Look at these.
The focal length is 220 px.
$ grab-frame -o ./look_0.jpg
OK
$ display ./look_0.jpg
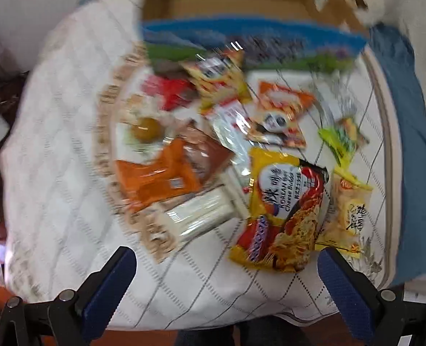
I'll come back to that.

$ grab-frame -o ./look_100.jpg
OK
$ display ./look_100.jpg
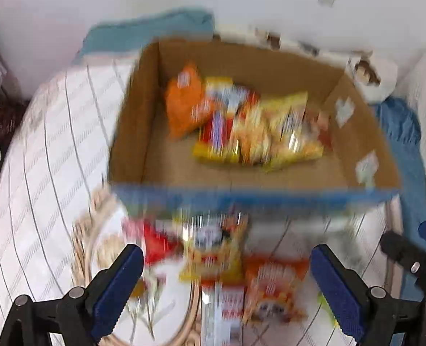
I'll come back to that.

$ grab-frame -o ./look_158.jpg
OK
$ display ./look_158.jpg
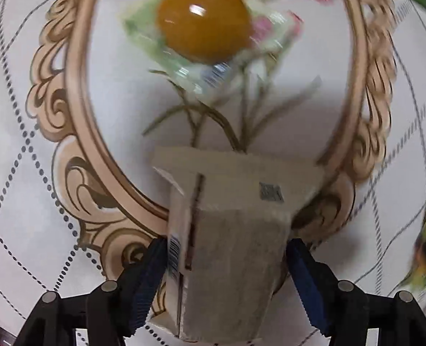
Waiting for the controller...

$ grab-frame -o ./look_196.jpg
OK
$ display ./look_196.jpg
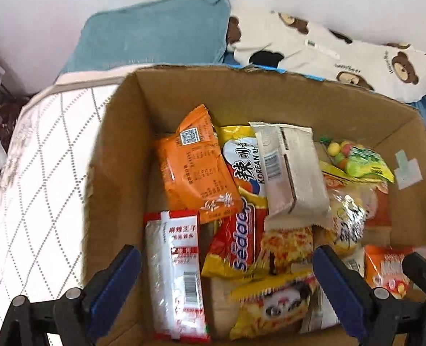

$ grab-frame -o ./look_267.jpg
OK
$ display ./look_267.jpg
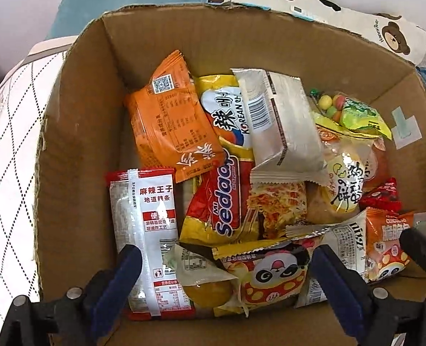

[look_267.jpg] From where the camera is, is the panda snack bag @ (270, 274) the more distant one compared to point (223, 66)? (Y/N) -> N.
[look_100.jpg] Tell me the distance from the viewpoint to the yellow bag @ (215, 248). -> 23.5 cm.
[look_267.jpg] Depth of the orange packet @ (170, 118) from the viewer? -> 16.5 cm.
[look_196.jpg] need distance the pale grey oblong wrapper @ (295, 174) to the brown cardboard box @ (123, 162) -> 14.4 cm.
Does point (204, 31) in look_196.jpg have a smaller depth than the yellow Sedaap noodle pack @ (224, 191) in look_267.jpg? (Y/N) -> N.
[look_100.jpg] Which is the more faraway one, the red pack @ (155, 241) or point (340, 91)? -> Point (340, 91).
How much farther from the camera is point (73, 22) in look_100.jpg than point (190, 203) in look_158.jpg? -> 78.2 cm.
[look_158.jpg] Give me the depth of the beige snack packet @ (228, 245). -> 8.7 cm.
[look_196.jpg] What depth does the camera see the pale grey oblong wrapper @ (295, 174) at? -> 18.0 cm.
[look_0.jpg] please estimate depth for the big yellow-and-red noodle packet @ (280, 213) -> 25.5 cm.
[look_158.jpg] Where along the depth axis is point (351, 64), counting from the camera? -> 8.6 cm.
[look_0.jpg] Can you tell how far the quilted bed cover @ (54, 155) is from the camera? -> 26.8 cm.
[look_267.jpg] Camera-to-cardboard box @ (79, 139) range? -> 13.1 cm.
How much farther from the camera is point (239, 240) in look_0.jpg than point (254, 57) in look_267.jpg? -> 7.7 cm.
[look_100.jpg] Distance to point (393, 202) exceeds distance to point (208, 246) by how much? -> 6.9 cm.
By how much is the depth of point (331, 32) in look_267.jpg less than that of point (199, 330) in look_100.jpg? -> 9.5 cm.
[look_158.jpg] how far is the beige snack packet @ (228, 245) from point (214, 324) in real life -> 4.8 cm.
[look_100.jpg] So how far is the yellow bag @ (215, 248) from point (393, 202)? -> 33.2 cm.
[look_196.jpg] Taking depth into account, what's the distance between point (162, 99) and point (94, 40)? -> 90.6 cm.
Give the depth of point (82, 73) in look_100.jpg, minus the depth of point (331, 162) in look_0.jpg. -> 10.2 cm.
